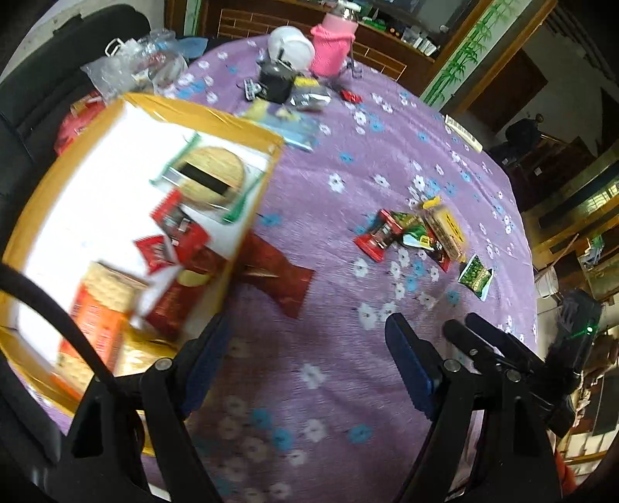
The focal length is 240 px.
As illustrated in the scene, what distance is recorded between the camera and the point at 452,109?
94.3 centimetres

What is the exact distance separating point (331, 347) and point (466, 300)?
22.5 centimetres

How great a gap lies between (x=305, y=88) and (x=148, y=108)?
227mm

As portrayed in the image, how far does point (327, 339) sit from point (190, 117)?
0.926 feet

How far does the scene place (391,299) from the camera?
0.795 feet

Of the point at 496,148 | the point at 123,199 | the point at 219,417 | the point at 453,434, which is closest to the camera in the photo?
the point at 453,434

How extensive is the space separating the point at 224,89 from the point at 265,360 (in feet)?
1.255

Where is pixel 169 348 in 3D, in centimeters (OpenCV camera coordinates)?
(-9.8, 6.6, 14.0)

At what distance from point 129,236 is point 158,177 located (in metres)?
0.063

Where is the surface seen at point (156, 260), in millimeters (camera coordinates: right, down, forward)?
(-123, 4, 167)

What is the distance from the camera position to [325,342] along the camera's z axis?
204 millimetres

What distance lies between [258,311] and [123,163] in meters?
0.223

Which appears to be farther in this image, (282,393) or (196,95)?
(196,95)

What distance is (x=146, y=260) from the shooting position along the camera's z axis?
167mm

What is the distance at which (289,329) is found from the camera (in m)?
0.199

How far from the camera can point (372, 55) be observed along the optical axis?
0.774 meters

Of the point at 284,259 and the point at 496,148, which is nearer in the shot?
the point at 284,259

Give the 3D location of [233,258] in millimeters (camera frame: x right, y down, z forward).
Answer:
(-53, 2, 167)

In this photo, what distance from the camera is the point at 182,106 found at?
0.207 m

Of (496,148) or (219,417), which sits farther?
(496,148)

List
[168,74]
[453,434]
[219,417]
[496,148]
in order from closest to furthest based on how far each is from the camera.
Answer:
[453,434]
[219,417]
[168,74]
[496,148]

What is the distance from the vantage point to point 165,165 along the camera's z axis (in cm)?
21.1

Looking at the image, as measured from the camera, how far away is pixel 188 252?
0.185 meters
